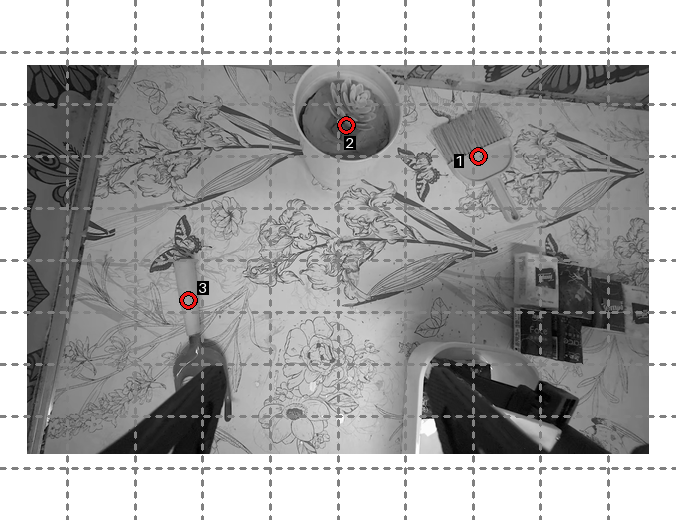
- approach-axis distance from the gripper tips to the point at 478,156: 35.3 cm
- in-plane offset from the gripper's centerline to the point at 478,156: 26.1 cm to the right, 6.2 cm up
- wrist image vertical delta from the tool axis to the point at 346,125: 10.1 cm up
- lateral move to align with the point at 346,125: 1.9 cm to the right
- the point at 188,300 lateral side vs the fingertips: left
